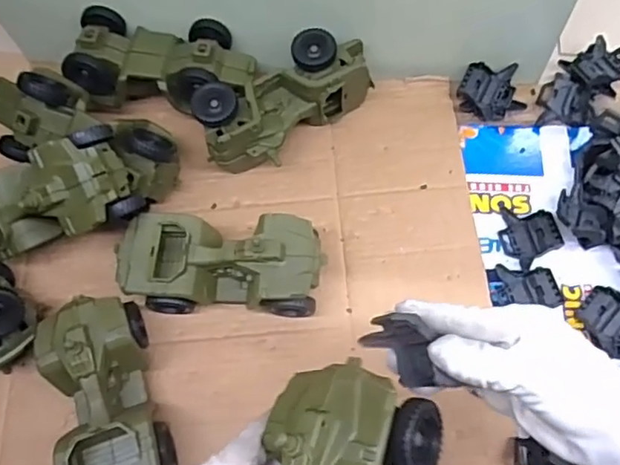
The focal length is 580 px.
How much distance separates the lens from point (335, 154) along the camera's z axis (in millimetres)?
620

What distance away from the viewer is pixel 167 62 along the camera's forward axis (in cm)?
60.8

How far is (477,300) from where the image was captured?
54.8cm

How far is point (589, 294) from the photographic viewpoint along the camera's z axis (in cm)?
53.2

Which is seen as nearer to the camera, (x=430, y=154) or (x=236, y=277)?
(x=236, y=277)

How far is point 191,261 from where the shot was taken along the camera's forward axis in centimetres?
51.7

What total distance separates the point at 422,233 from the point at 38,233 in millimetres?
371

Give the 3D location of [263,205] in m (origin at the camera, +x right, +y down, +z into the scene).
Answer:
(-0.049, -0.028, 0.607)

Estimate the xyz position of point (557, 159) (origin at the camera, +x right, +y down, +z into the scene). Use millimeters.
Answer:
(262, -78, 612)

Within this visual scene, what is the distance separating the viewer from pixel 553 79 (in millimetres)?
632

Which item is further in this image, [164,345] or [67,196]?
[164,345]

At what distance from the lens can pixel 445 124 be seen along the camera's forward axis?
62.0 cm

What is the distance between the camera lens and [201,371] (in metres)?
0.54

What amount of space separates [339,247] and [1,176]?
0.32 meters

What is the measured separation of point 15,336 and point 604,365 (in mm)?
473

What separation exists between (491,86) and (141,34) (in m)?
0.37

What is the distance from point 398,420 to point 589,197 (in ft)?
1.19

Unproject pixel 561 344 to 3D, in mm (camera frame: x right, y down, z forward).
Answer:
(147, 65, 336)

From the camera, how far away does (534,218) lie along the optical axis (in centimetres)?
57.0

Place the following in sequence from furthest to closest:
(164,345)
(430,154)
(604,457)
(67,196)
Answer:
1. (430,154)
2. (164,345)
3. (67,196)
4. (604,457)

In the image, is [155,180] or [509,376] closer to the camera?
[509,376]

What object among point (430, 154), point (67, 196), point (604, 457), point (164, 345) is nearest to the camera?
point (604, 457)

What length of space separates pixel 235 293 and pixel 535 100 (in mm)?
382
